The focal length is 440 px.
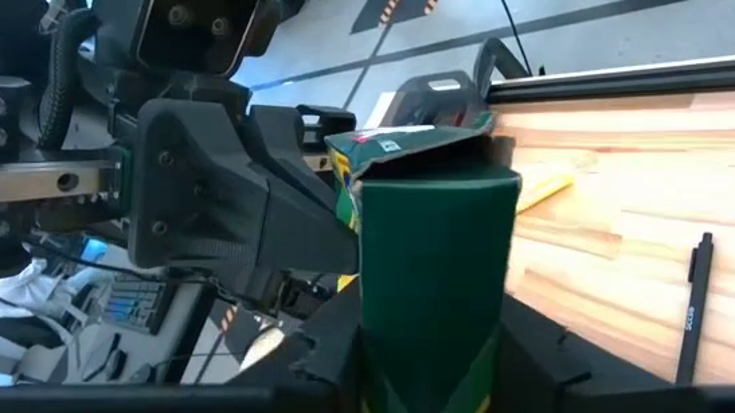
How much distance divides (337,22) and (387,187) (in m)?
4.19

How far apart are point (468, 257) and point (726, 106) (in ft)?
1.47

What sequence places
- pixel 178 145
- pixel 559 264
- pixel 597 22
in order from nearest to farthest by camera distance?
pixel 178 145 → pixel 559 264 → pixel 597 22

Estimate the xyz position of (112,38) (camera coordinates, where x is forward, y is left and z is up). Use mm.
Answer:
(170, 97, 64)

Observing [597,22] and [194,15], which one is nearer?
[194,15]

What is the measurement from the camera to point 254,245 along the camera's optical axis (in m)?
0.15

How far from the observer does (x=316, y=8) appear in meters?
4.63

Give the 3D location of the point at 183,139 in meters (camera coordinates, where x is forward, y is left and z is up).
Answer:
(0.147, 0.061, 0.022)

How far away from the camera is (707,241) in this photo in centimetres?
34.1

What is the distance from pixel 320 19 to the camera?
4.33 m

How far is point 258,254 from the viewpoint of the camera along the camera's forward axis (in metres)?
0.15

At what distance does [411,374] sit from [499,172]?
0.128 ft

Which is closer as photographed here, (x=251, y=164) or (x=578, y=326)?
(x=251, y=164)

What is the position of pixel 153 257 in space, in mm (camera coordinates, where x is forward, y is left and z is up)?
(152, 74, -18)

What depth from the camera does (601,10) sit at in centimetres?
174.7

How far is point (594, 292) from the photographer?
39.1cm

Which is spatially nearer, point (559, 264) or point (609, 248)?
point (609, 248)

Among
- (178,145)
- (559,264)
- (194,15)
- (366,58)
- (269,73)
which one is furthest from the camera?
(269,73)

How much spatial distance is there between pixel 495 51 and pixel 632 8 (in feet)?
4.65

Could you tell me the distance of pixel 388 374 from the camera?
0.08 m

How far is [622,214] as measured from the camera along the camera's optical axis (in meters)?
0.41

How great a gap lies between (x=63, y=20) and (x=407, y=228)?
175 mm

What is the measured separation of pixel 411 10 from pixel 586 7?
1.41 metres
